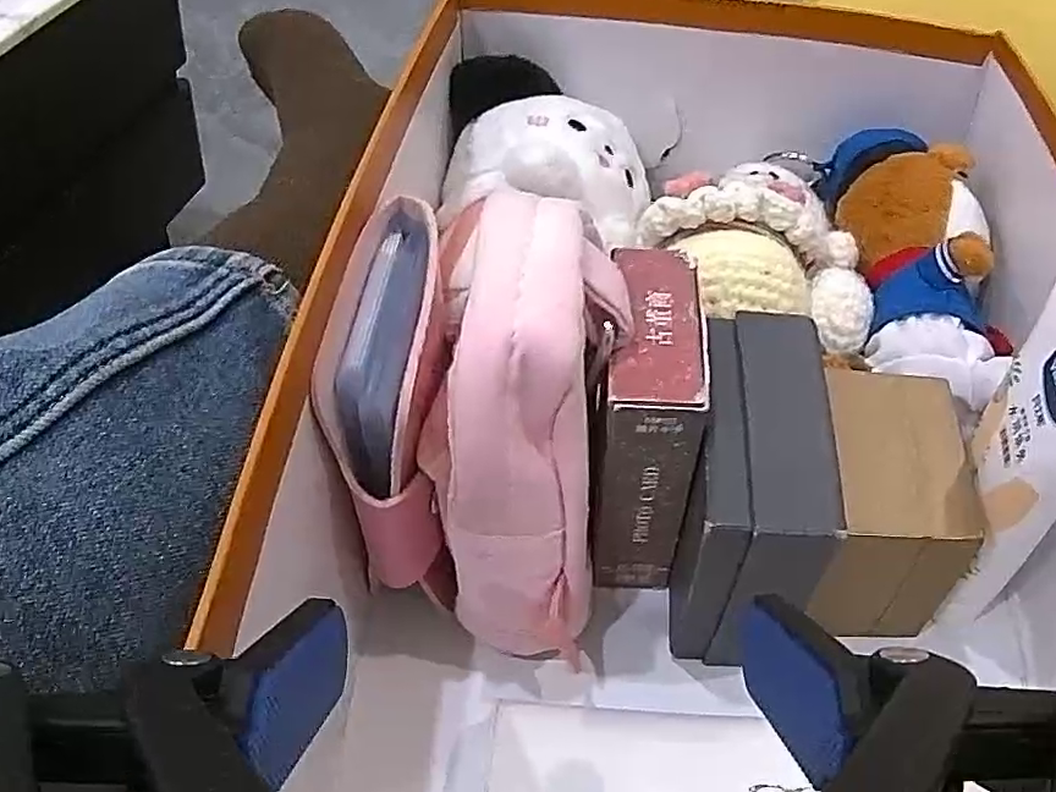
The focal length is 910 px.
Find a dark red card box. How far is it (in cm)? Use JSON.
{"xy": [656, 414], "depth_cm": 21.0}
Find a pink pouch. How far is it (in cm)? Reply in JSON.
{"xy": [516, 378], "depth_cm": 18.9}
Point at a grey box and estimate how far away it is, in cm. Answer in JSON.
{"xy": [760, 476], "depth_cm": 21.1}
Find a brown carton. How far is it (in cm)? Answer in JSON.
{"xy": [895, 463], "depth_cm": 23.5}
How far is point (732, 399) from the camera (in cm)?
22.6
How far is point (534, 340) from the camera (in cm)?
18.6
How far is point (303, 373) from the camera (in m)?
0.190
